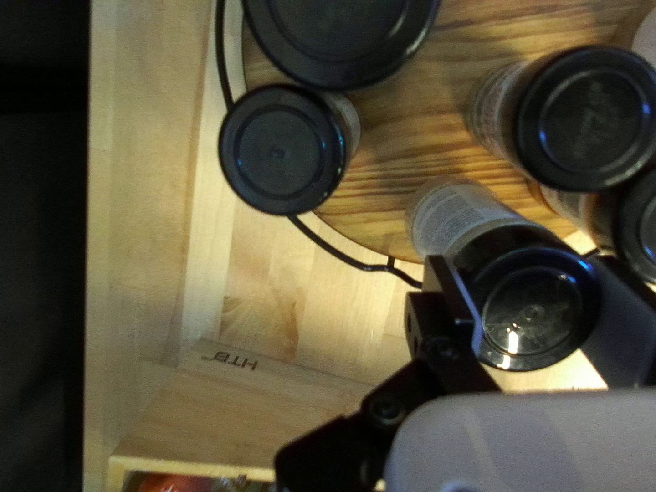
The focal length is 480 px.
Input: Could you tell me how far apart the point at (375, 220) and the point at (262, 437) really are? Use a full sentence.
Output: The estimated distance from the point at (262, 437) to the point at (375, 220) is 139 mm.
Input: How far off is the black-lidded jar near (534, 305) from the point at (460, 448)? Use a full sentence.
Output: The Euclidean distance from the point at (460, 448) to the black-lidded jar near (534, 305) measures 85 mm.
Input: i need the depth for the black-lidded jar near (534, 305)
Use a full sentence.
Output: Measured from the camera, the black-lidded jar near (534, 305) is 145 mm away.
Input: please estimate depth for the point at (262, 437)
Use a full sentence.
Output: From the lens, the point at (262, 437) is about 271 mm away.
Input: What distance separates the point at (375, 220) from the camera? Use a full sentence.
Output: The range from the camera to the point at (375, 220) is 275 mm.
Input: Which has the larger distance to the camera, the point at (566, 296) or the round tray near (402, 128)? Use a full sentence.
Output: Between the point at (566, 296) and the round tray near (402, 128), the greater distance from the camera belongs to the round tray near (402, 128).
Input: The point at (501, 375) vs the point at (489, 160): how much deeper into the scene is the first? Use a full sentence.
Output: The camera's distance to the point at (501, 375) is greater than its distance to the point at (489, 160) by 67 mm.
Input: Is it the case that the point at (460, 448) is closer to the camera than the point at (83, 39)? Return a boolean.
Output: True
